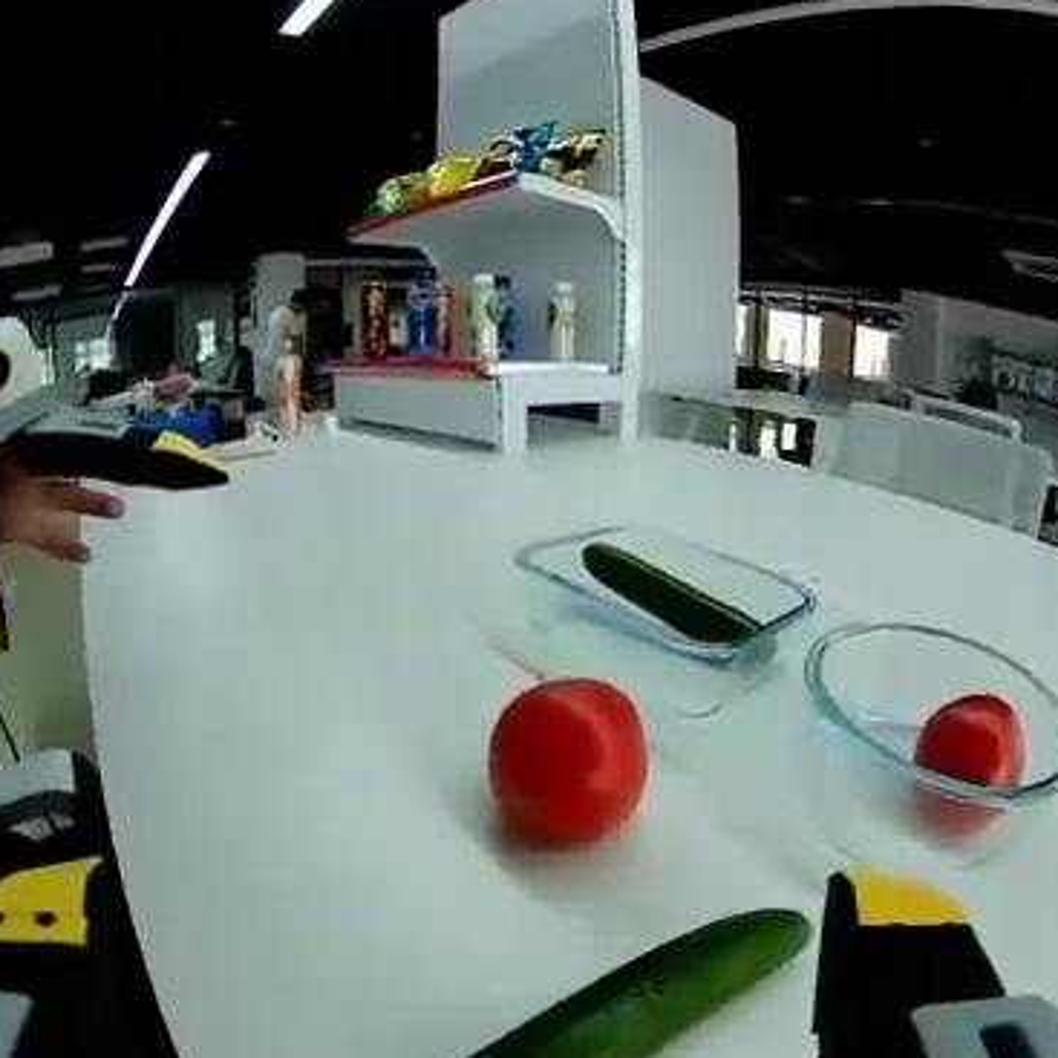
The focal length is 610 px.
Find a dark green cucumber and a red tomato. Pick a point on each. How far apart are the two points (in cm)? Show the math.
Dark green cucumber: at (699, 615), depth ≈ 40.4 cm
Red tomato: at (569, 759), depth ≈ 23.7 cm
Difference across the image ≈ 13.0 cm
Depth difference = 40.4 - 23.7 = 16.7 cm
Distance = √(difference across the image² + depth difference²) = √(13.0² + 16.7²) = 21.2 cm
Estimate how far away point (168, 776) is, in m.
0.296
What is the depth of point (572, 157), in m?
1.049
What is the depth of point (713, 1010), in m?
0.154
